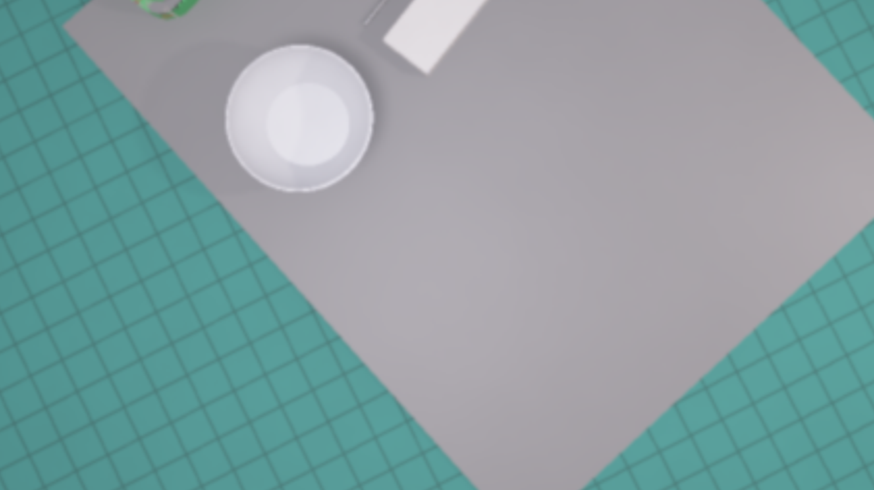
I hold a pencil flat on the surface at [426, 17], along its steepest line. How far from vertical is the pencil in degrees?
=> 90
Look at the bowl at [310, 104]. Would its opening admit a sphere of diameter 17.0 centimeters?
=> nope
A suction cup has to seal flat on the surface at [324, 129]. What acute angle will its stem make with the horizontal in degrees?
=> 90
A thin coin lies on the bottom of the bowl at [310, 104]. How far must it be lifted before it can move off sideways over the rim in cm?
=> 3.5
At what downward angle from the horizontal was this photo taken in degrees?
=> 87
